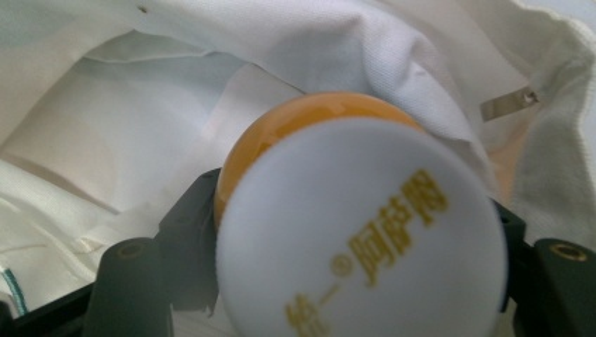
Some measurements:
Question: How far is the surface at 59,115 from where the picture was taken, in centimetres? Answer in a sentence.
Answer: From the viewpoint of this photo, the surface at 59,115 is 20.4 centimetres away.

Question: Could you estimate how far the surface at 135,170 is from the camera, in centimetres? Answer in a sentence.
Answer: The distance from the camera to the surface at 135,170 comes out to 20.2 centimetres.

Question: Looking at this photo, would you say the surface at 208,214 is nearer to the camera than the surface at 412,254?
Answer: no

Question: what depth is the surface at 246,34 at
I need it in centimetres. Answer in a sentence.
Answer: Looking through the camera, the surface at 246,34 is about 11.9 centimetres away.

